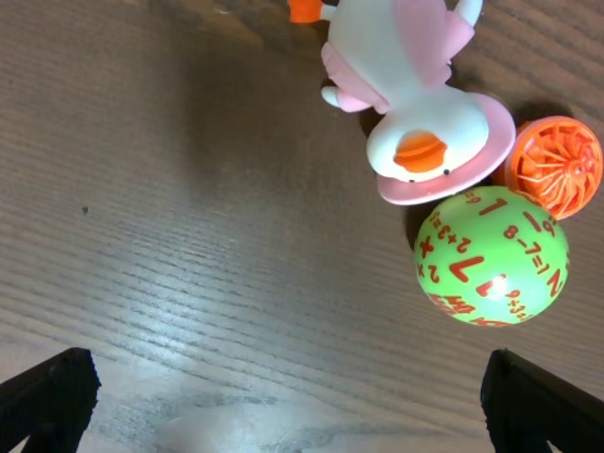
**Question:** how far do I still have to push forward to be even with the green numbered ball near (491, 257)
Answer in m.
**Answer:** Something like 0.072 metres.

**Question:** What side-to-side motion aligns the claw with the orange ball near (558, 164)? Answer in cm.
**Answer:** I'd say 13.5 centimetres right.

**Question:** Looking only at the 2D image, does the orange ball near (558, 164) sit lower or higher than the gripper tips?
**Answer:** In the 2D image, the orange ball near (558, 164) appears higher than the gripper tips.

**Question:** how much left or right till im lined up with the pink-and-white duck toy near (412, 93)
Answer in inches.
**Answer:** 2.1 inches right, more or less.

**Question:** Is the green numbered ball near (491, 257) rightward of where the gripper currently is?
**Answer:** yep

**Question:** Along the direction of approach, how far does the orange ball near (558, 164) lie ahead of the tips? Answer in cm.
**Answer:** Estimated 12.0 centimetres.

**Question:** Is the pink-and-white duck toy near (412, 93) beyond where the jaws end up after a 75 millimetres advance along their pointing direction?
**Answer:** yep

